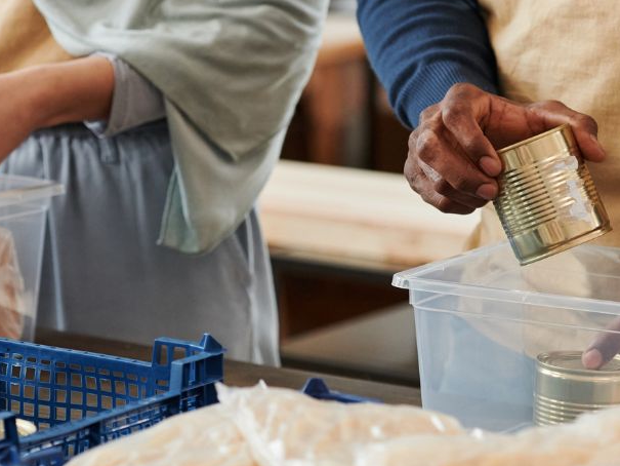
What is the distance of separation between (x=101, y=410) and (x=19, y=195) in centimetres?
41

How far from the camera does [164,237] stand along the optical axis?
161 cm

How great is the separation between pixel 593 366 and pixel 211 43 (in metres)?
0.69

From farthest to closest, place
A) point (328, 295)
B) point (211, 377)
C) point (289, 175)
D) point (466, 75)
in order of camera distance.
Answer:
point (328, 295)
point (289, 175)
point (466, 75)
point (211, 377)

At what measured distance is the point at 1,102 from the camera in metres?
1.37

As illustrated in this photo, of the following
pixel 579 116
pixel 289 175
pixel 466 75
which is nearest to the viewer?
pixel 579 116

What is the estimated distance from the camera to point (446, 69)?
1328 mm

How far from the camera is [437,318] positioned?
105 cm

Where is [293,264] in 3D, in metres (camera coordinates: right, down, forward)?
(-0.03, 0.07, 2.99)

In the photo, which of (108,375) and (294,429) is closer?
(294,429)

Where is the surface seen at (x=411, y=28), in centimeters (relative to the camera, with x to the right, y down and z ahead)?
(10, -20, 140)

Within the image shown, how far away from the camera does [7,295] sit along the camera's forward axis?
135cm

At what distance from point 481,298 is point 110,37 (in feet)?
2.16

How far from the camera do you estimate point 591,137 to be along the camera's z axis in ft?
3.60

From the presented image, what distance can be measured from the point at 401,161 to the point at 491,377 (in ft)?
11.0

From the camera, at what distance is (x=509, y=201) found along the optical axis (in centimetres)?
106

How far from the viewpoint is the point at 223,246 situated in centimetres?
169

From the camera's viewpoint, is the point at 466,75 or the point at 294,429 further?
the point at 466,75

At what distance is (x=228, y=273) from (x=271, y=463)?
95cm

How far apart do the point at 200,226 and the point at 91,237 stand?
0.13 m

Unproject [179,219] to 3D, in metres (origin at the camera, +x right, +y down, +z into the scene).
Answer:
(-0.15, -0.02, 1.60)

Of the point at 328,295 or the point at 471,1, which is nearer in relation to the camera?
the point at 471,1

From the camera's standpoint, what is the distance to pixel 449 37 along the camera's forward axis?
1.37 metres
